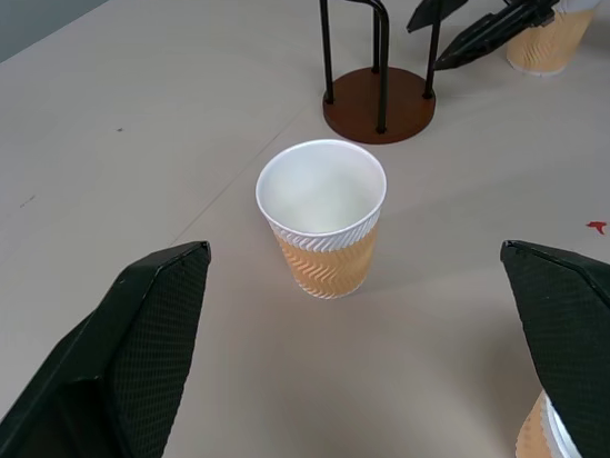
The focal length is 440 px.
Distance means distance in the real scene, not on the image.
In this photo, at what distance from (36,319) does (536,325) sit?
1.135 ft

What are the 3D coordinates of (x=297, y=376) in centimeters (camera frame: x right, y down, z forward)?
(-0.5, 9.2, 27.4)

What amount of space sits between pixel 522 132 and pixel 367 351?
0.234 meters

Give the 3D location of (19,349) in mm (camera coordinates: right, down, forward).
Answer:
(-204, 87, 313)

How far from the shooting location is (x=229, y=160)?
0.398 metres

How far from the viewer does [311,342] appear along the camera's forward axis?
28.6 centimetres

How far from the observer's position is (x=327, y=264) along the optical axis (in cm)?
25.9

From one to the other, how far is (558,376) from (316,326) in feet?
0.713

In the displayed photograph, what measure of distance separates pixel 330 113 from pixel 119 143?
21.1cm

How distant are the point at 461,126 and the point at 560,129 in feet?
0.264

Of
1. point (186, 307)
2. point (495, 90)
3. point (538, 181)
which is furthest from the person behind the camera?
point (495, 90)

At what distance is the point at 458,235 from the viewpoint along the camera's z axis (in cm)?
31.8

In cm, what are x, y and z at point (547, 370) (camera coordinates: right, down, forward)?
(4.8, 2.8, 8.6)

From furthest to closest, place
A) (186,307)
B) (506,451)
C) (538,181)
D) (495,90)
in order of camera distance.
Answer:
1. (495,90)
2. (538,181)
3. (506,451)
4. (186,307)

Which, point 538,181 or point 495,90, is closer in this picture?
point 538,181

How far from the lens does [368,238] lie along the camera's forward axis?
0.256 metres

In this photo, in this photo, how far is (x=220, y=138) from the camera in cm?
41.8

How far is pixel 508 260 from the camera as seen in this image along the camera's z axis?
10.3 centimetres

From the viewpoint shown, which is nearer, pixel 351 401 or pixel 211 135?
pixel 351 401

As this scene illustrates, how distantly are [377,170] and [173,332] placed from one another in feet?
0.623

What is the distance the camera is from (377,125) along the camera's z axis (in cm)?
39.0

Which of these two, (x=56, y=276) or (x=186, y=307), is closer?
(x=186, y=307)

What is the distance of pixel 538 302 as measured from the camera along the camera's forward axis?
0.292 feet
